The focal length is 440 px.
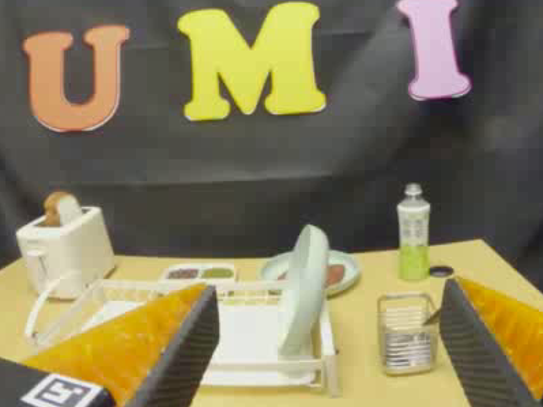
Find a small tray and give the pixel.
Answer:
(198, 272)

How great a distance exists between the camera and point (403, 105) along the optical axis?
3.240 feet

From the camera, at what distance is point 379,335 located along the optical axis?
56.3cm

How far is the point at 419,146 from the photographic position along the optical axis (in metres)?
1.014

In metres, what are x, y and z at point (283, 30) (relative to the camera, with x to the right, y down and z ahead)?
(0.021, -0.460, 0.955)

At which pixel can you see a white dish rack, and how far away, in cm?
(252, 343), 61.8 cm

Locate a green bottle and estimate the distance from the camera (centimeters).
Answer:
(413, 234), 76.7 centimeters

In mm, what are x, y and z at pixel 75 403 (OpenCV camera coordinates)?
(-42, 50, 75)

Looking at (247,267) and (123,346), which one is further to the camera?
(247,267)

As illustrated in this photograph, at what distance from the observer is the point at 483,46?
0.939 m

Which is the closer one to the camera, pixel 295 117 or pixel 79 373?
pixel 79 373

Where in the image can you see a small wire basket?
(407, 332)

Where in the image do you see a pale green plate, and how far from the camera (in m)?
(306,290), 0.493 m

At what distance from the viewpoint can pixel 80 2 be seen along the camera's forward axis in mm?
934

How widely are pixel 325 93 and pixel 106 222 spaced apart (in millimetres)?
670

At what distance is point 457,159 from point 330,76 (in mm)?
399

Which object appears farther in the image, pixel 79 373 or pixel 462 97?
pixel 462 97

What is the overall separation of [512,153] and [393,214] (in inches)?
13.96

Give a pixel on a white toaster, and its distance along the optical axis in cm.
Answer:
(64, 248), 73.1 cm

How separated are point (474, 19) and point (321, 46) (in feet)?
1.300

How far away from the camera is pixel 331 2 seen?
0.935 m

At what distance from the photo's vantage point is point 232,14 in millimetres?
948

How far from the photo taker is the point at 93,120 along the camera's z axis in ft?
3.332
